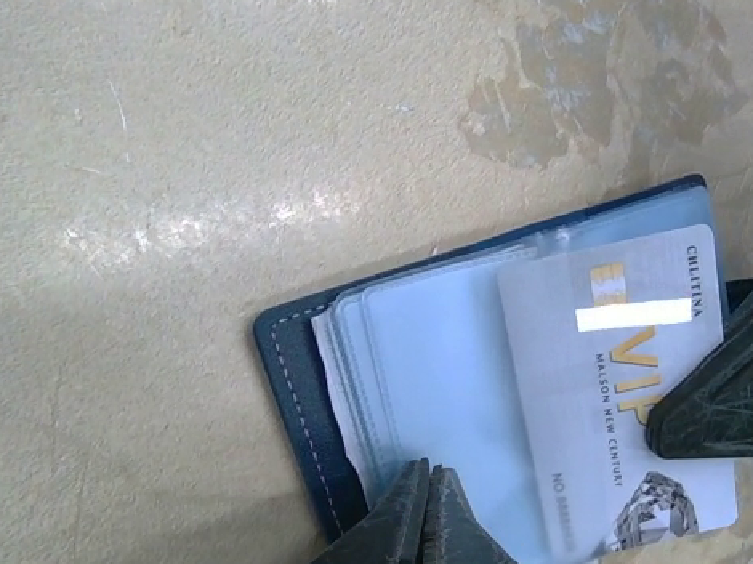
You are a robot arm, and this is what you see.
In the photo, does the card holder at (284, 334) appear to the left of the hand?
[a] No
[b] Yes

[b]

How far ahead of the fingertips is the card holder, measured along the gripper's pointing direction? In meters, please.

0.017 m.

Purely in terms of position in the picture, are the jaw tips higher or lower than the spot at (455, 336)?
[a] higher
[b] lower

[b]

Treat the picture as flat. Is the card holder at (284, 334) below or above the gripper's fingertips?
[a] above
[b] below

[a]

